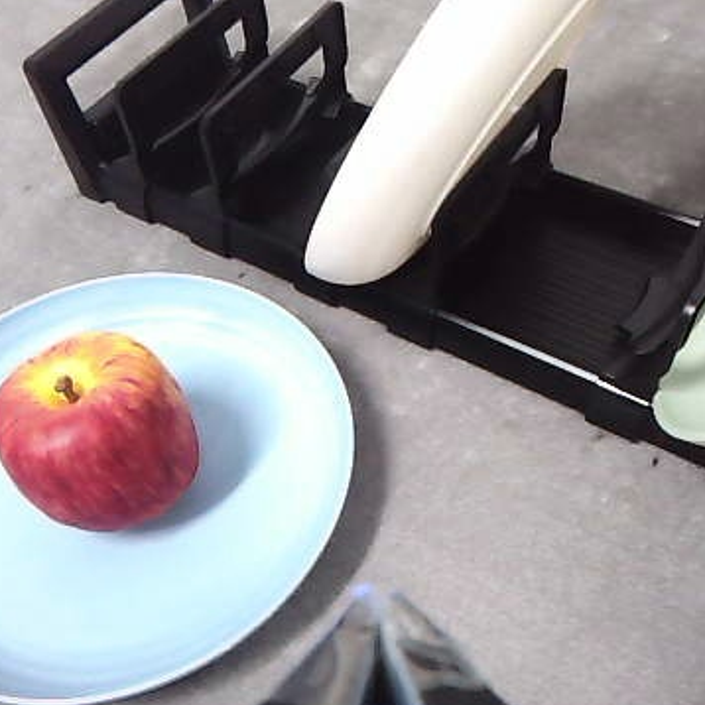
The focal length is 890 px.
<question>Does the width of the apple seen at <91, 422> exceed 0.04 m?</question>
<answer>Yes</answer>
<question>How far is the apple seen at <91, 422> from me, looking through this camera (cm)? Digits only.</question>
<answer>30.8</answer>
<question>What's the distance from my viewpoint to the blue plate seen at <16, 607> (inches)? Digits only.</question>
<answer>13.5</answer>
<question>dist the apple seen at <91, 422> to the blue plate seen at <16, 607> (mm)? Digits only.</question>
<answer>87</answer>
